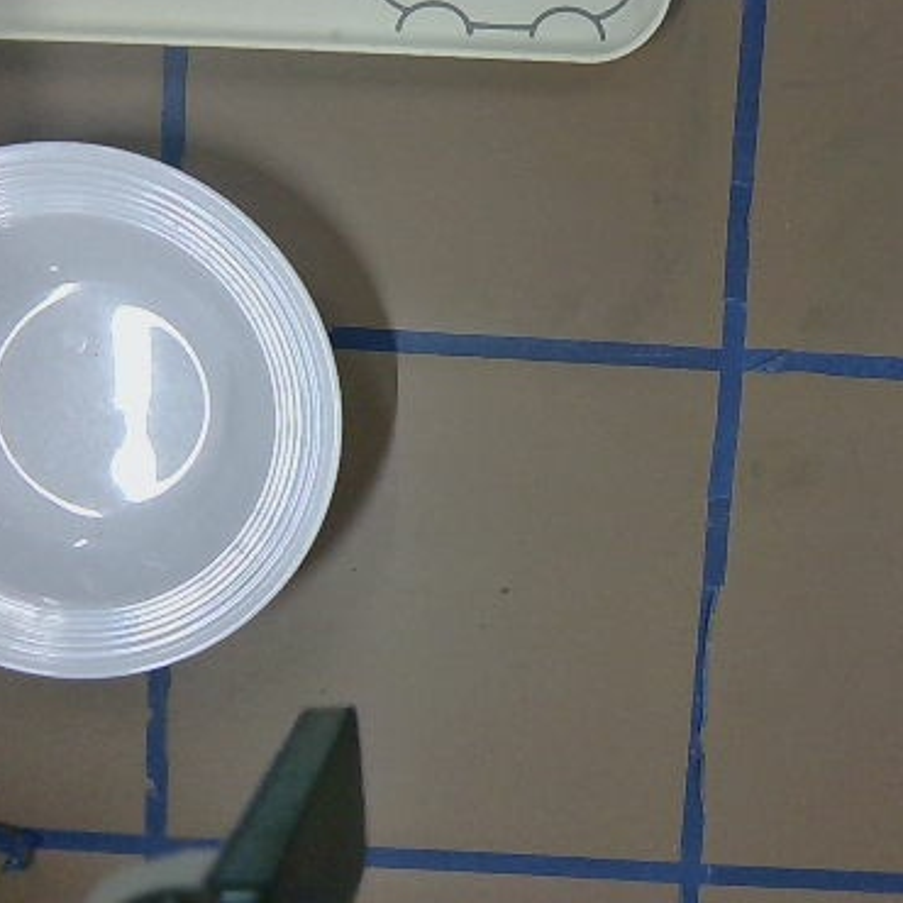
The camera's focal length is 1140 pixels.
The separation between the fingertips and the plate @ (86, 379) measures 407 millimeters.
